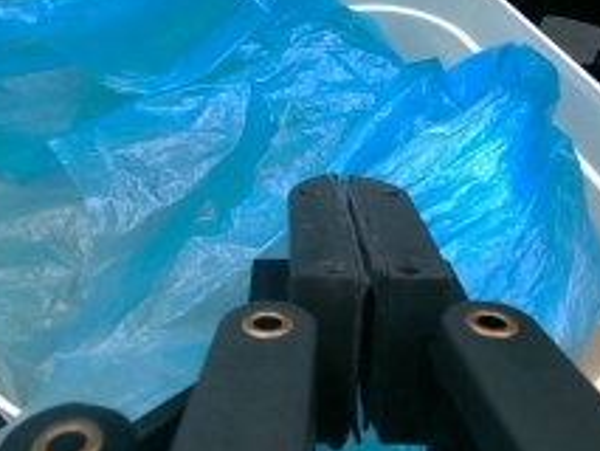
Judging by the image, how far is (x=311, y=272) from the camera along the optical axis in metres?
0.081

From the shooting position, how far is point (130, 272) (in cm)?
12.4

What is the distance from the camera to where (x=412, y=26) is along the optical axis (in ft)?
0.785

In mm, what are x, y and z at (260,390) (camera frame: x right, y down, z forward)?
(-4, 16, 62)

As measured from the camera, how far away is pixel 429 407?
81 millimetres

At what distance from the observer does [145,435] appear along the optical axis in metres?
0.066

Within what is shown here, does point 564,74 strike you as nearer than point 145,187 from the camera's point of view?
No

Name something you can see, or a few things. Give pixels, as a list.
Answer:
- bag (159, 102)

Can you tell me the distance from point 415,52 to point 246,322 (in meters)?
0.196

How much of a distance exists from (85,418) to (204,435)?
0.014 m

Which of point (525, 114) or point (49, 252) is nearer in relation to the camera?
point (49, 252)

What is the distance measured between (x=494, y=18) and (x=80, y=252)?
15.8 centimetres

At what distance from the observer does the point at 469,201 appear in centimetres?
13.7

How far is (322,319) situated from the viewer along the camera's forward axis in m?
0.081

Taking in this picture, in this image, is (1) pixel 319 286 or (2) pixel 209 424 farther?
(1) pixel 319 286

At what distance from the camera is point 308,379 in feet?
0.211

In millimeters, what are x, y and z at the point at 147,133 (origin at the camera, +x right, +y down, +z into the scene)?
(-34, -21, 136)
